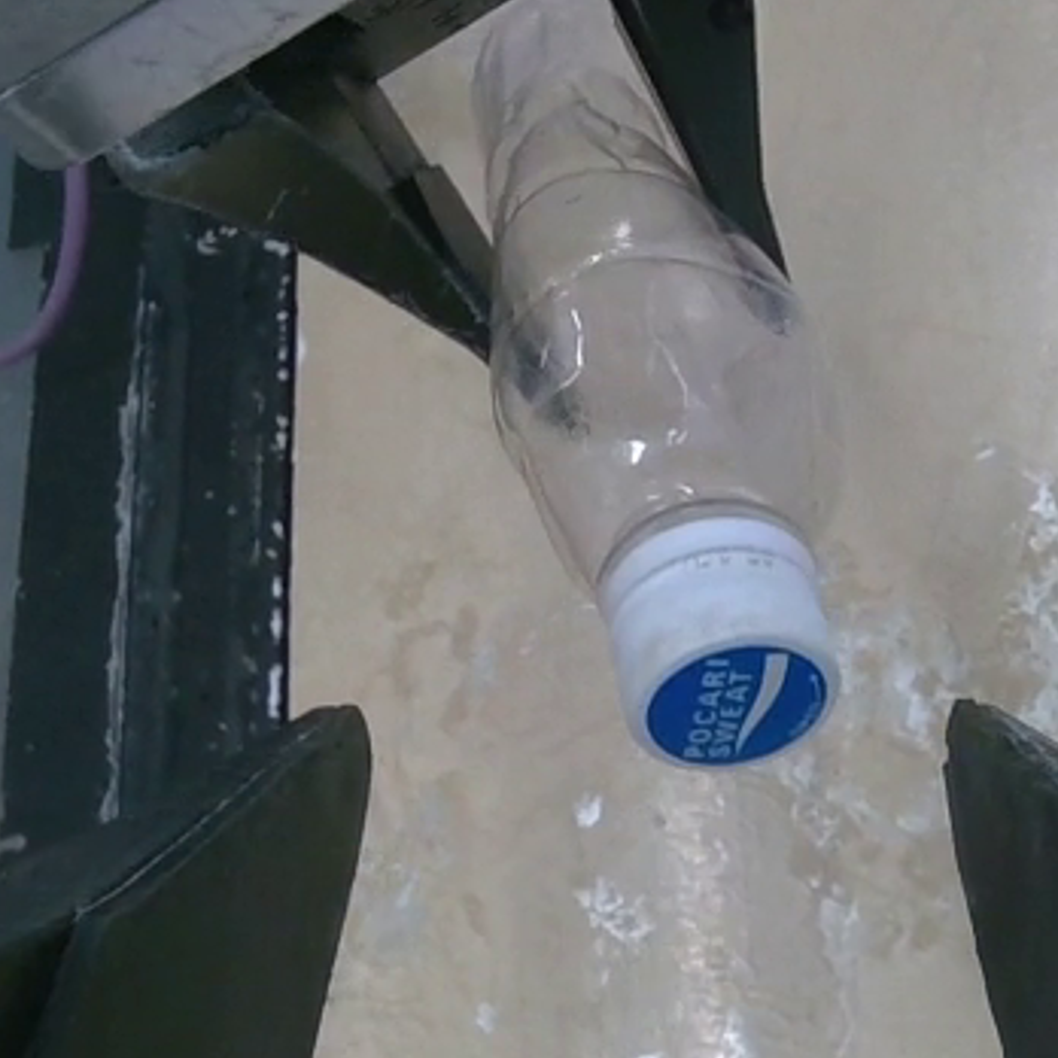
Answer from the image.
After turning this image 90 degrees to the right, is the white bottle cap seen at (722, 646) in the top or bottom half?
bottom

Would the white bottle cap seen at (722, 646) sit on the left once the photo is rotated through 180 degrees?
yes

